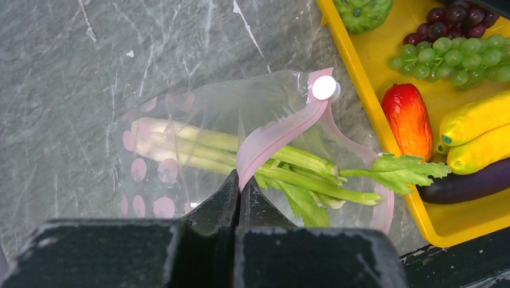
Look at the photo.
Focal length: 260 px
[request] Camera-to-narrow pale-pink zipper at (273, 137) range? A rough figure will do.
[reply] 5 in
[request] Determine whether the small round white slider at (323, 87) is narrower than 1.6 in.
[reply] yes
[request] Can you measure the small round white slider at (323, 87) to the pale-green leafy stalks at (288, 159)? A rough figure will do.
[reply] 4 in
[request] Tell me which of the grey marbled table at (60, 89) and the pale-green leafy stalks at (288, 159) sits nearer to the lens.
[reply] the pale-green leafy stalks
